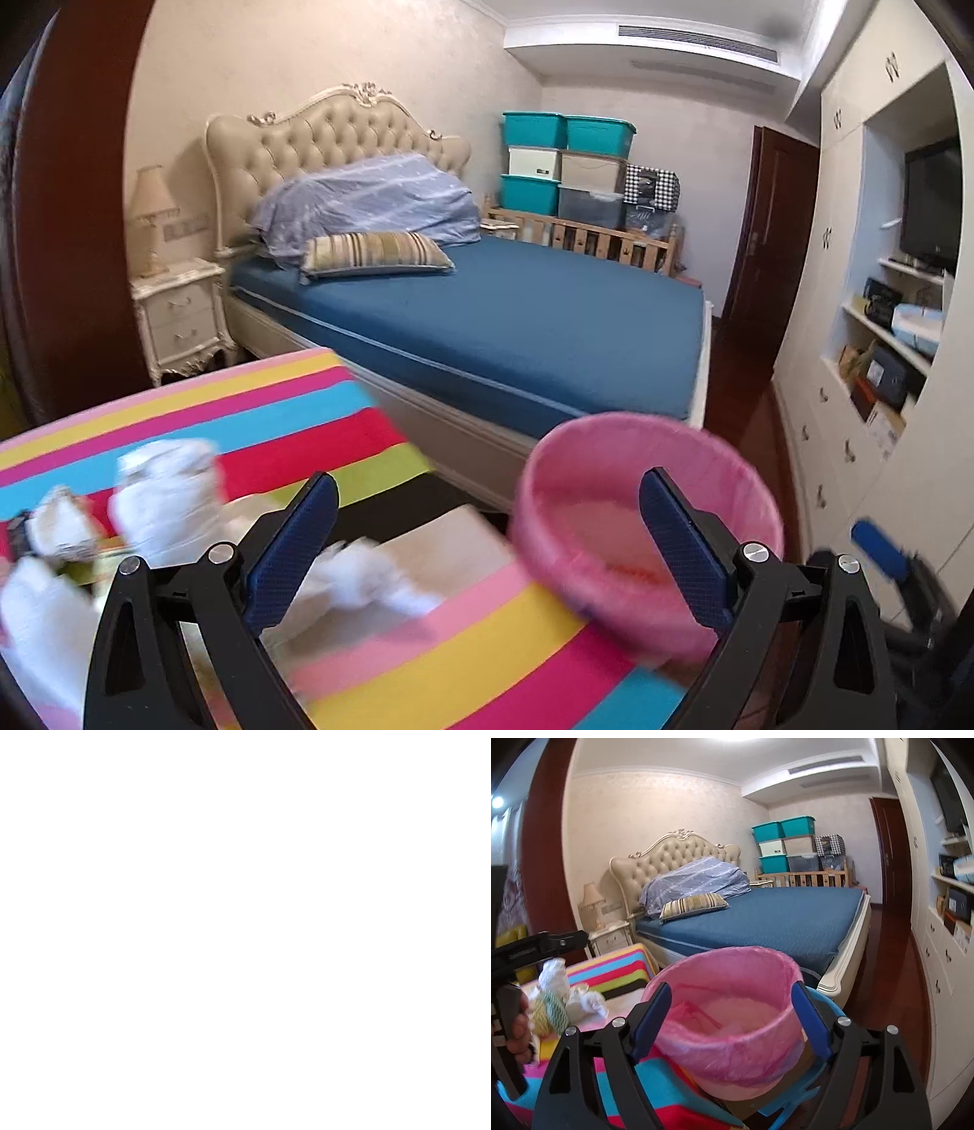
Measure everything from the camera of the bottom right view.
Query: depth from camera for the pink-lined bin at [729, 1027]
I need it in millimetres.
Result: approx. 349 millimetres
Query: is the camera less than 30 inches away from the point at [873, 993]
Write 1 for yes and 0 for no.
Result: 0
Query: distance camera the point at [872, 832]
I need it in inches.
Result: approx. 89 inches
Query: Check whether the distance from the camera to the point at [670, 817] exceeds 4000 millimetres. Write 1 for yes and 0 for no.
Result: 0
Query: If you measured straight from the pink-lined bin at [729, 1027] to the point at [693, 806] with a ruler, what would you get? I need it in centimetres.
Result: approx. 303 centimetres
